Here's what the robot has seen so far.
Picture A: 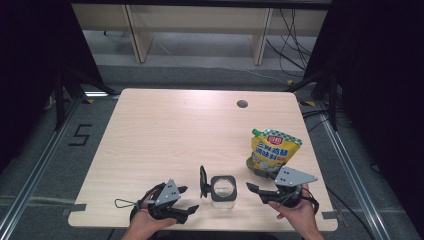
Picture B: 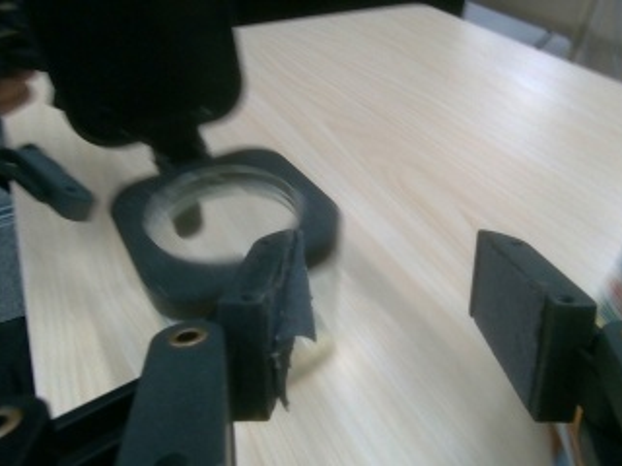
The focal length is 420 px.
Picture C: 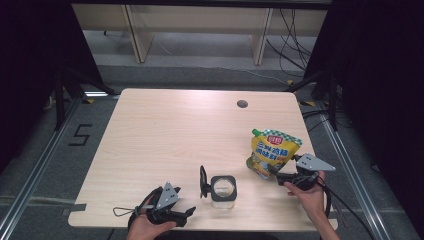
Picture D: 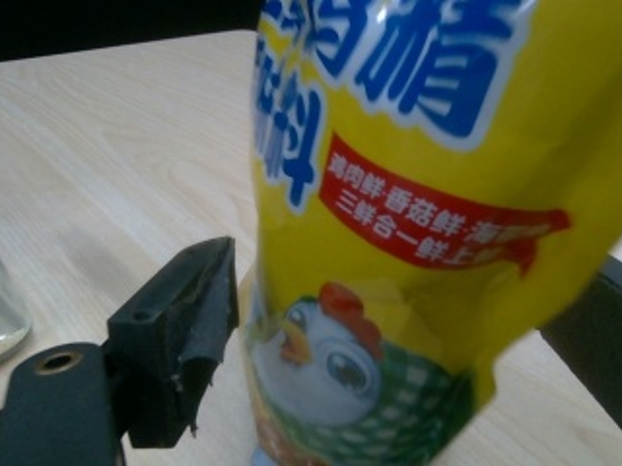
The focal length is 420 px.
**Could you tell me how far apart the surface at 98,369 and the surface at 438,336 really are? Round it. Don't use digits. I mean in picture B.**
seventeen centimetres

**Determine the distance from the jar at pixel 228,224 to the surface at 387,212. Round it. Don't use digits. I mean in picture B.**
thirteen centimetres

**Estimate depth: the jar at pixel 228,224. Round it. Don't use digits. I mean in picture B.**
nineteen centimetres

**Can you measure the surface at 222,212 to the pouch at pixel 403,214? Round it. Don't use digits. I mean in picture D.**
twenty-two centimetres

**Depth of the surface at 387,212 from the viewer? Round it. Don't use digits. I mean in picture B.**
twenty-nine centimetres

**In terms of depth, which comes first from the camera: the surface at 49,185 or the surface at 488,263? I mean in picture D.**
the surface at 488,263

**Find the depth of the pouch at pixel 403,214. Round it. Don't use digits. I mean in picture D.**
six centimetres

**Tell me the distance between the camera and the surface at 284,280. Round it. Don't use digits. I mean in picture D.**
eight centimetres

